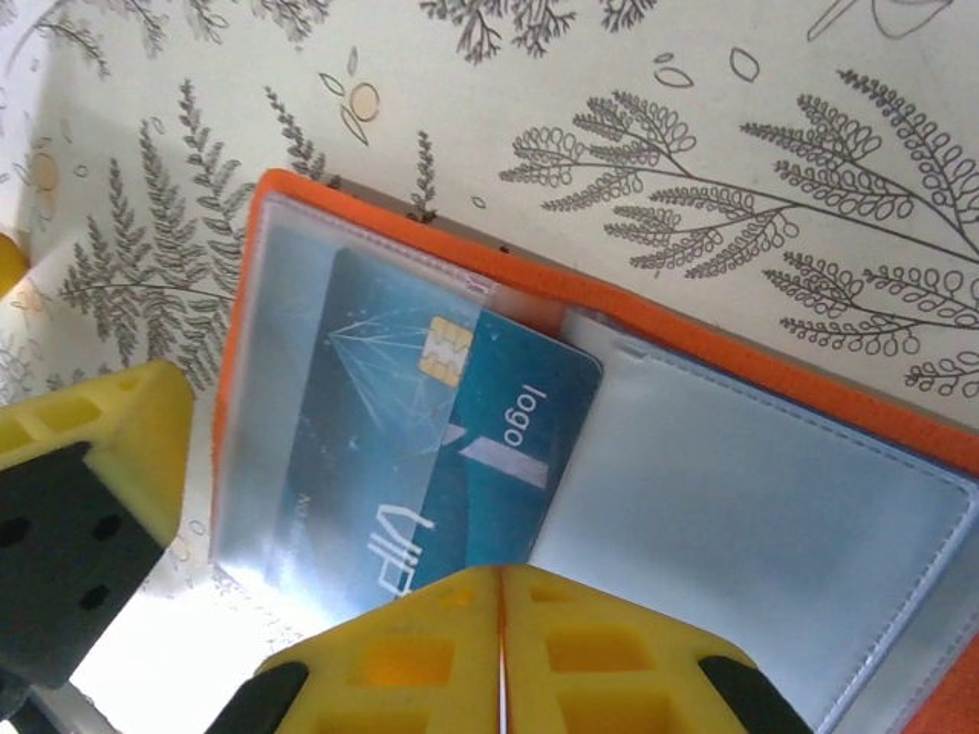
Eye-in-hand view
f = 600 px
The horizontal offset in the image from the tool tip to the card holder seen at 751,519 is 3.9 cm to the right.
